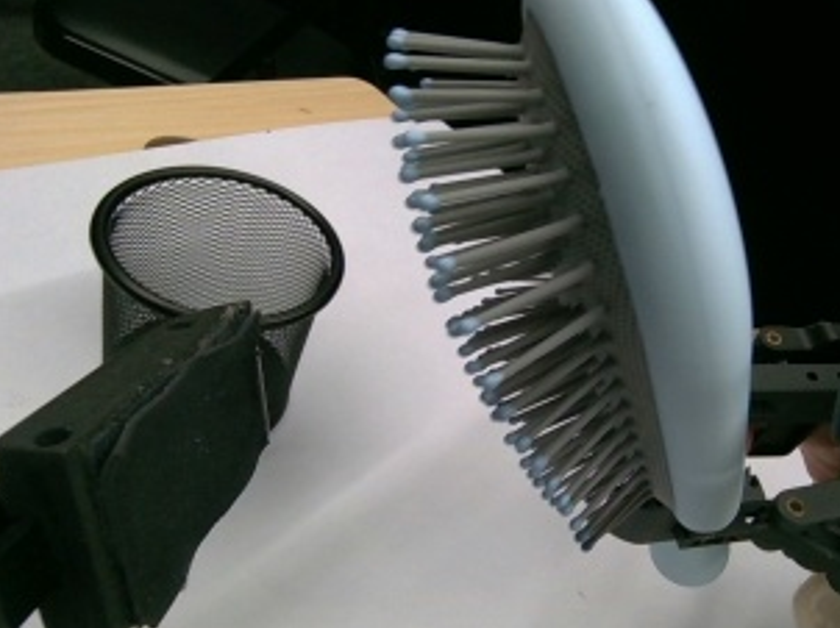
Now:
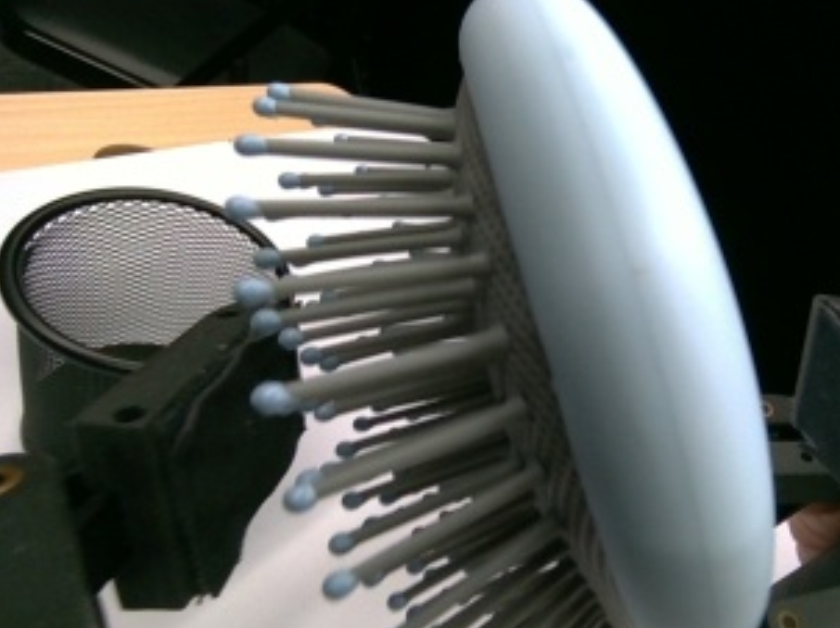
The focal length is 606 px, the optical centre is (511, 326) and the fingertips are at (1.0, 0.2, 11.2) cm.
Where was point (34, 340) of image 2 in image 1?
[127, 295]
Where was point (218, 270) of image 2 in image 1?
[271, 246]
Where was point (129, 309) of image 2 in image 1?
[191, 280]
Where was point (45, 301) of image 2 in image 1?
[128, 267]
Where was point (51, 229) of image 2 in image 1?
[130, 202]
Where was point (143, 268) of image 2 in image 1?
[205, 242]
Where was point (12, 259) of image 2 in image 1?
[103, 226]
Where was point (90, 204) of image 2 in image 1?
[162, 180]
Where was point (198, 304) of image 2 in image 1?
[252, 276]
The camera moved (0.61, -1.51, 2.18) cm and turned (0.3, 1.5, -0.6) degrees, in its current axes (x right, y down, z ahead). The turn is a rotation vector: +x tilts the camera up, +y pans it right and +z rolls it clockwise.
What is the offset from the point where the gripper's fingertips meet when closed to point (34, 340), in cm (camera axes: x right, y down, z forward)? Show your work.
Same point in image 1: (127, 295)
Lens distortion: small
Corrected for the turn = (127, 295) rotated by (-0.3, -1.5, 0.6) degrees = (105, 294)
Shift in x = 105 - 34 = 71 px
Pixels from centre = 105 - 511 = -406 px
Depth = (focal length * move right - pixels from centre * move ahead) / shift = (606 * 0.61 - (-406) * 2.18) / 71 = (369.66 - (-885.08)) / 71 = 1254.74 / 71 = 17.7 cm
Right of the camera: about -14.1 cm
Down from the camera: about 0.4 cm
Offset = (right, down, depth) - fingertips = (-14.1, 0.4, 17.7) - (1.0, 0.2, 11.2) = (-15.1, 0.2, 6.5) cm
If I closed now, would that point be between the fingertips? no
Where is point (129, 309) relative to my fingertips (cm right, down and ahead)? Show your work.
Same point in image 1: (191, 280)
Lens distortion: small
Corrected for the turn = (191, 280) rotated by (-0.3, -1.5, 0.6) degrees = (171, 279)
Shift in x = 171 - 129 = 42 px
Pixels from centre = 171 - 511 = -340 px
Depth = (focal length * move right - pixels from centre * move ahead) / shift = (606 * 0.61 - (-340) * 2.18) / 42 = (369.66 - (-741.2)) / 42 = 1110.86 / 42 = 26.4 cm
Right of the camera: about -16.8 cm
Down from the camera: about -0.7 cm
Offset = (right, down, depth) - fingertips = (-16.8, -0.7, 26.4) - (1.0, 0.2, 11.2) = (-17.8, -0.9, 15.2) cm
If I closed now, would that point be between the fingertips? no
